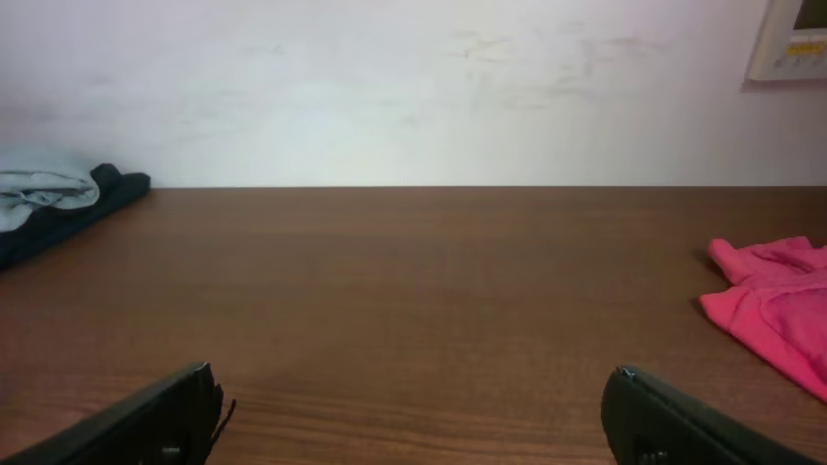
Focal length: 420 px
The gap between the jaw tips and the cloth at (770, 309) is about 37.6 centimeters.
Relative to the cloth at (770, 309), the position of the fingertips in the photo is lower.
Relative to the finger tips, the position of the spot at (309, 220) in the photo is higher.
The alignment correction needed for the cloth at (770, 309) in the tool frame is 28.8 centimeters right and 12.4 centimeters down.
